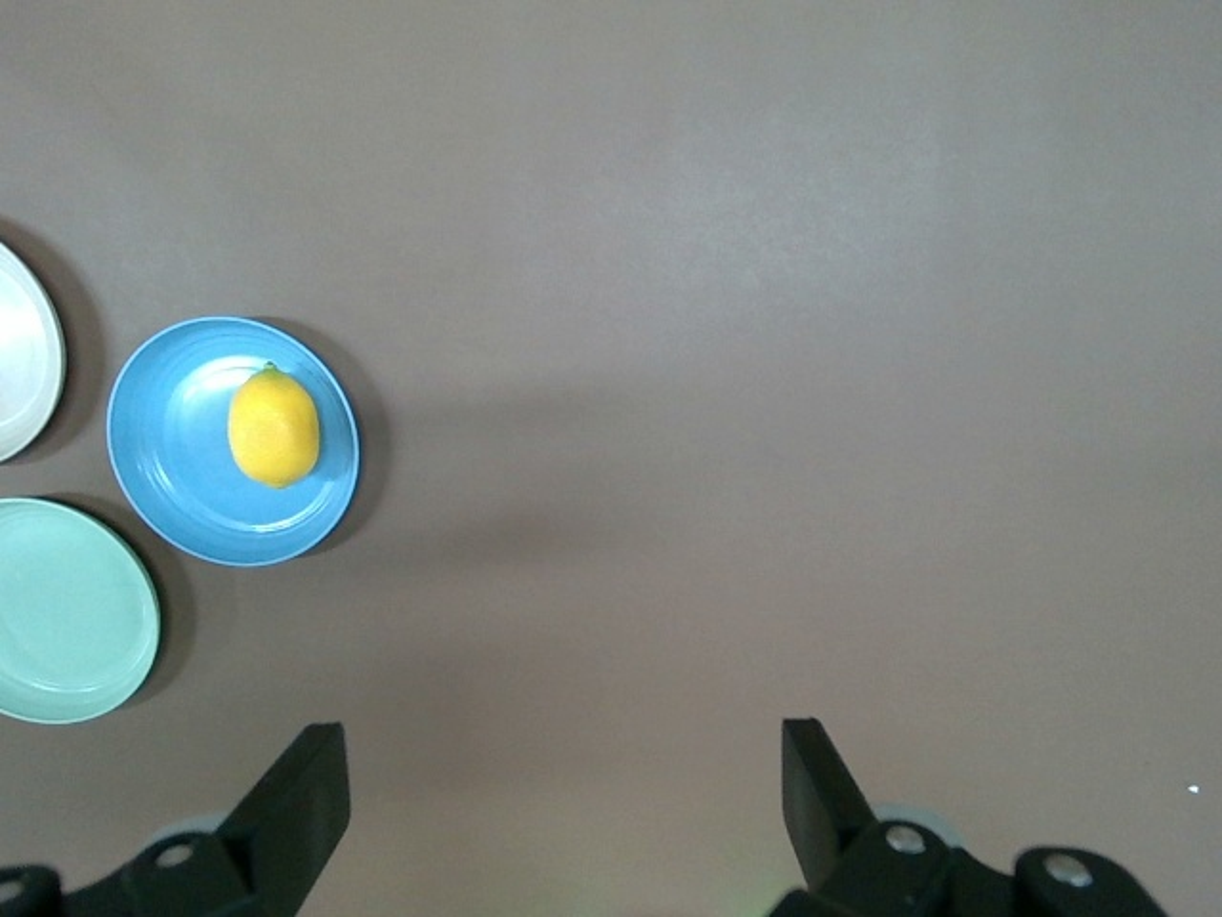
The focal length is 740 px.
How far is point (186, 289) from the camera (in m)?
0.575
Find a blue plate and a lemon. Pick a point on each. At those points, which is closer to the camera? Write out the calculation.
Blue plate: at (182, 488), depth ≈ 59.6 cm
Lemon: at (273, 425), depth ≈ 52.4 cm
Depths: 52.4 < 59.6
Closer to the camera: lemon
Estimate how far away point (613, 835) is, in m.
0.663
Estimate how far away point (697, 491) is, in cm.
59.6
